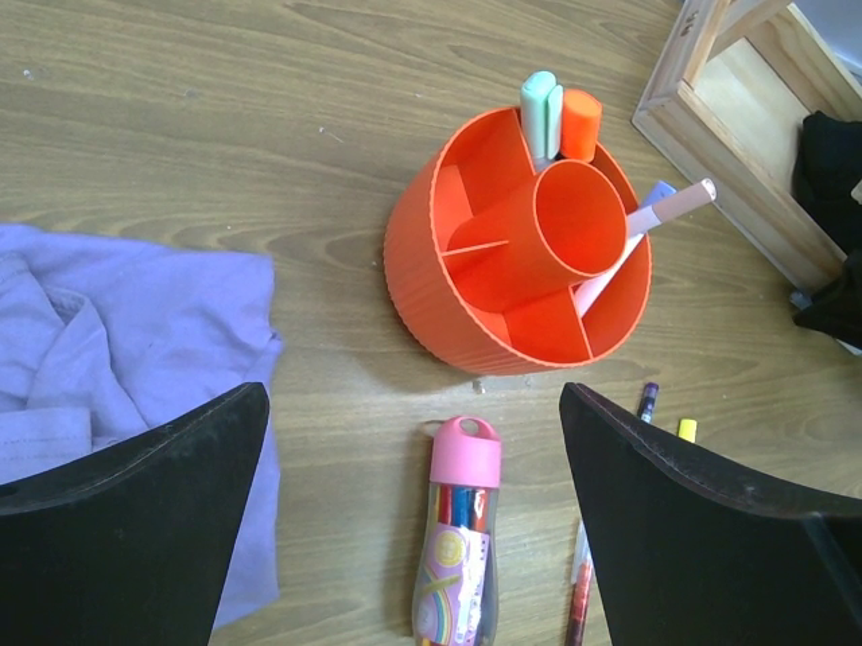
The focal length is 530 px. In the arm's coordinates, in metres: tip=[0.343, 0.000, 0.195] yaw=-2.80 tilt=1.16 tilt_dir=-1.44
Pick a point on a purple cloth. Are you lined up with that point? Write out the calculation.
Purple cloth: at (124, 333)
Where the gripper would land, going straight down: (292, 427)
Offset right in the picture ≈ -0.089 m
Offset up in the picture ≈ 0.042 m
Picture right, in the arm's axes = (cos(yaw), sin(yaw)) = (cos(-2.80), sin(-2.80)) = (-0.942, -0.335)
Picture up, in the arm's axes = (-sin(yaw), cos(yaw)) = (0.335, -0.942)
Move = offset right × picture right + offset up × picture up = -0.089 × (-0.942, -0.335) + 0.042 × (0.335, -0.942) = (0.098, -0.010) m
New position = tip + move = (0.343, 0.000) + (0.098, -0.010) = (0.441, -0.010) m
Distance to move = √(0.098² + (-0.010)²) = 0.099 m
Lined up (within 0.02 m)? 0.099 ≥ 0.02, so no
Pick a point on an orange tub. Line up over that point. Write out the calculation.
Orange tub: at (486, 259)
Where the gripper would land, going straight down: (292, 427)
Offset right in the picture ≈ 0.086 m
Offset up in the picture ≈ 0.090 m
Picture right, in the arm's axes = (cos(yaw), sin(yaw)) = (cos(-2.80), sin(-2.80)) = (-0.942, -0.335)
Picture up, in the arm's axes = (-sin(yaw), cos(yaw)) = (0.335, -0.942)
Move = offset right × picture right + offset up × picture up = 0.086 × (-0.942, -0.335) + 0.090 × (0.335, -0.942) = (-0.051, -0.114) m
New position = tip + move = (0.343, 0.000) + (-0.051, -0.114) = (0.292, -0.114) m
Distance to move = √((-0.051)² + (-0.114)²) = 0.125 m
Lined up before moving (within 0.02 m)? 0.125 ≥ 0.02, so no
